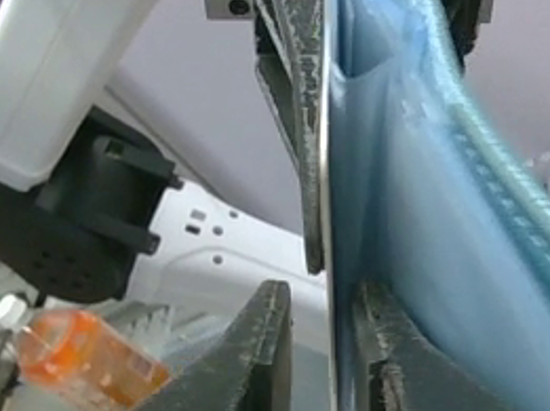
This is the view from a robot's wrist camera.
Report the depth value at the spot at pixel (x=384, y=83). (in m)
0.134 metres
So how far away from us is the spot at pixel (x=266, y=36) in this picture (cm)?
22.0 centimetres
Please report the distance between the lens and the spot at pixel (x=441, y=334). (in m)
0.121 metres
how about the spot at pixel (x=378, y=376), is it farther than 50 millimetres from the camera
yes
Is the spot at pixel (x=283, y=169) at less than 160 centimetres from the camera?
yes
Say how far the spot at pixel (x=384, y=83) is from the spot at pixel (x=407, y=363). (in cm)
5.3 centimetres
